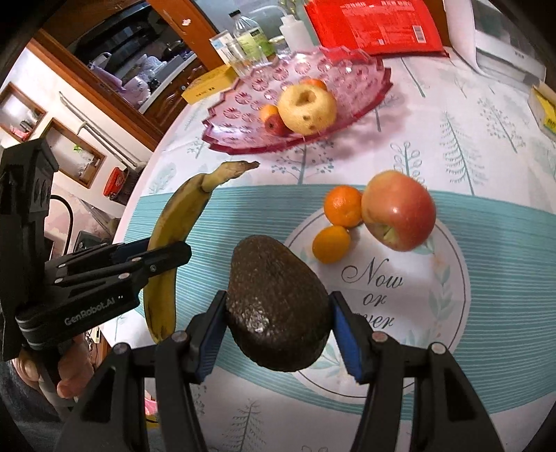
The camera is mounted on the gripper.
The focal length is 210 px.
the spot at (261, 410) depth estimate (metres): 0.169
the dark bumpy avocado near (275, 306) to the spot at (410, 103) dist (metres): 0.333
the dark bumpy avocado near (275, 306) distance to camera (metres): 0.094
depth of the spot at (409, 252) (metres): 0.171
